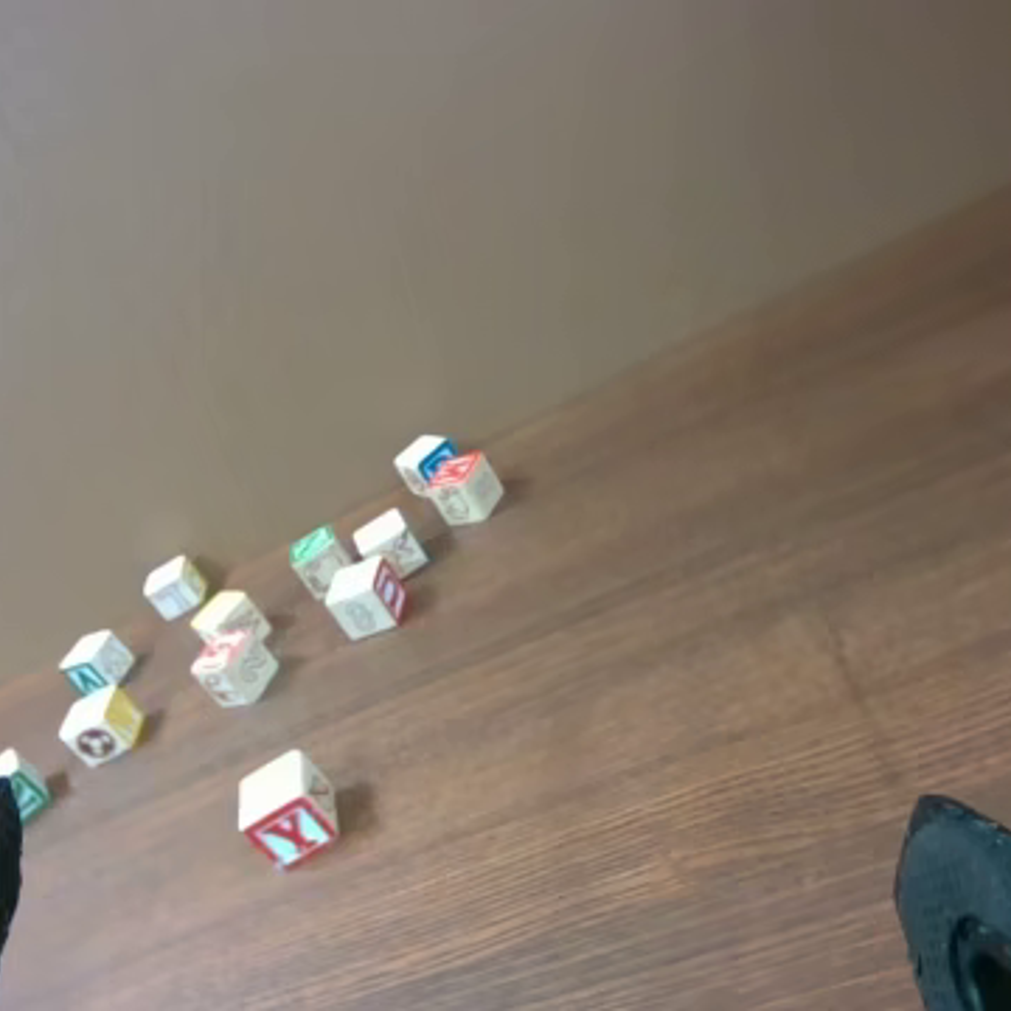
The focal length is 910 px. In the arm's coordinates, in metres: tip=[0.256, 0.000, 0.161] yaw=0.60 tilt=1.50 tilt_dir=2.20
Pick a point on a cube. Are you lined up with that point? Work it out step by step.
Cube: at (285, 790)
Spot straight below the gripper: below the image
Offset right in the image ≈ -0.161 m
Offset up in the image ≈ 0.202 m
Image right, in the arm's axes = (cos(yaw), sin(yaw)) = (cos(0.60), sin(0.60)) = (0.825, 0.565)
Image up, in the arm's axes = (-sin(yaw), cos(yaw)) = (-0.565, 0.825)
Move = offset right * image right + offset up * image up = -0.161 * (0.825, 0.565) + 0.202 * (-0.565, 0.825) = (-0.247, 0.076) m
New position = tip + move = (0.256, 0.000) + (-0.247, 0.076) = (0.009, 0.076) m
Length of the move = sqrt((-0.247)^2 + 0.076^2) = 0.258 m
Lined up (within 0.02 m)? 0.258 >= 0.02, so no
